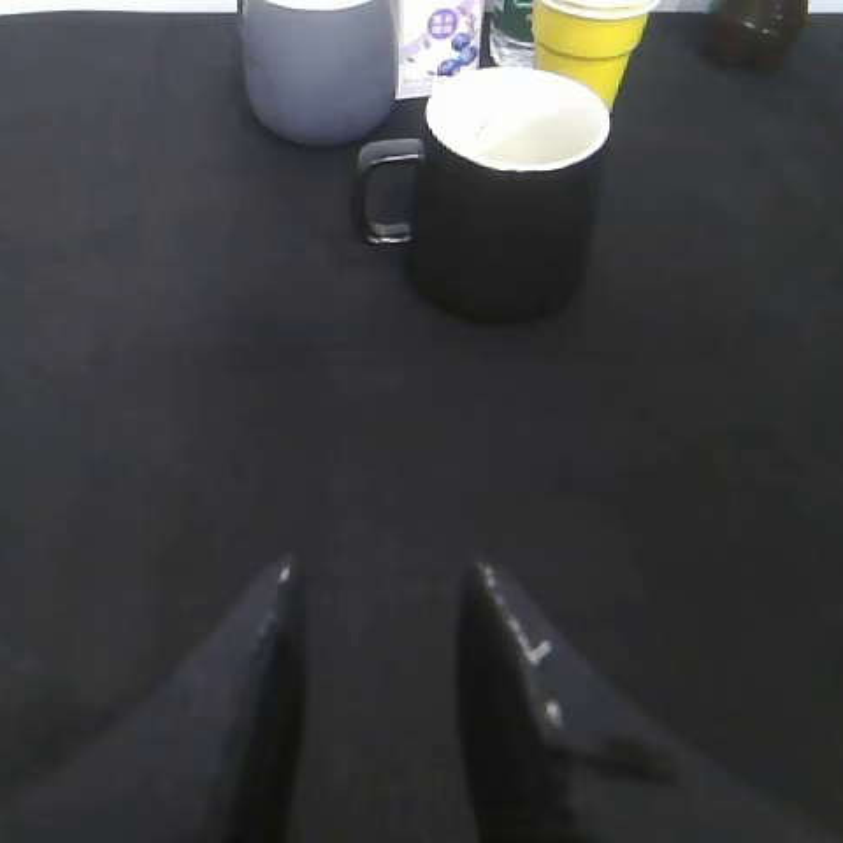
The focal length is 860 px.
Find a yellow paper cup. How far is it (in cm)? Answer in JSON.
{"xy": [575, 30], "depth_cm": 47.5}
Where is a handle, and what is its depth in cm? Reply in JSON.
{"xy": [406, 150], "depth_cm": 39.5}
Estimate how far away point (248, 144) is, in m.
0.51
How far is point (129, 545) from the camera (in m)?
0.33
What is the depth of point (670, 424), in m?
0.37
